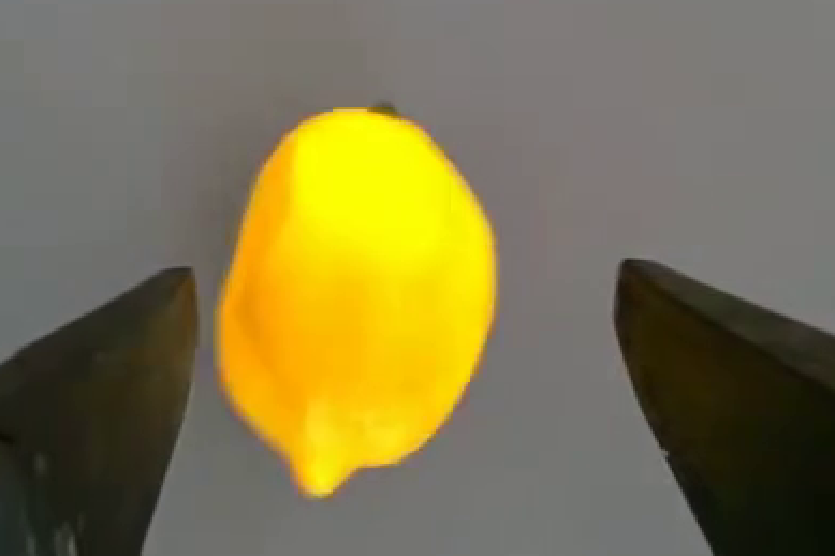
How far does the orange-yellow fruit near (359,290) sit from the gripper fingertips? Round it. 1 centimeter
